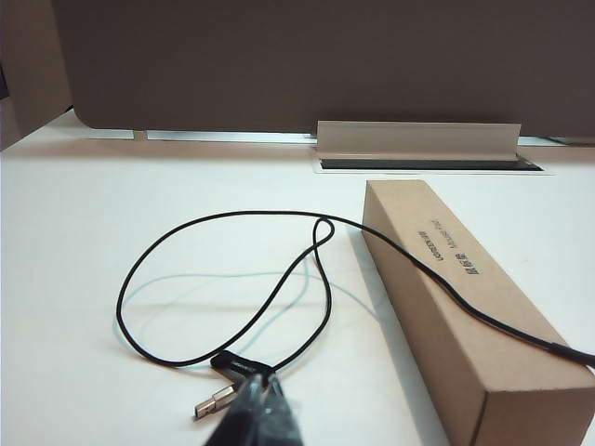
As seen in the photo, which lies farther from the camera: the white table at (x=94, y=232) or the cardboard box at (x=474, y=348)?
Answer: the white table
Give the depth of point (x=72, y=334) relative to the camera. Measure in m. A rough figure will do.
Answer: 0.33 m
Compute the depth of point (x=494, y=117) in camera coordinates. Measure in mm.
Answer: 781 mm
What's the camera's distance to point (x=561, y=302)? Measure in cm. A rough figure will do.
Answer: 39 cm
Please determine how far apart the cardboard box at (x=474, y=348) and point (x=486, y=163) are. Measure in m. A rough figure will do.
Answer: 0.57 m
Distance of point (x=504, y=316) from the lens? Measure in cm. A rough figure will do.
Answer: 27 cm
